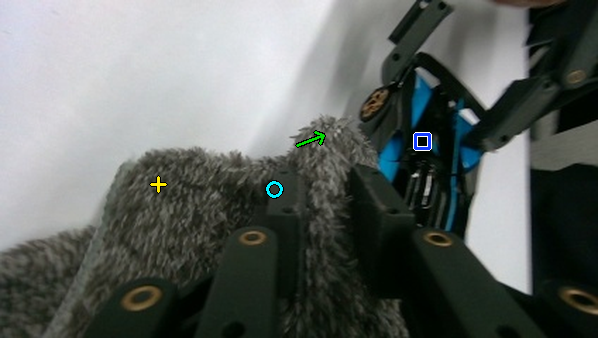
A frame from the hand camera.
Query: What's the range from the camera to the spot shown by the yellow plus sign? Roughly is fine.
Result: 10 centimeters.
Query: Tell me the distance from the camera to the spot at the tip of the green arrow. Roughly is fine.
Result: 10 centimeters.
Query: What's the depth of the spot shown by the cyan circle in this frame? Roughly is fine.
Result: 9 centimeters.
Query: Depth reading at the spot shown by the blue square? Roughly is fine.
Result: 15 centimeters.
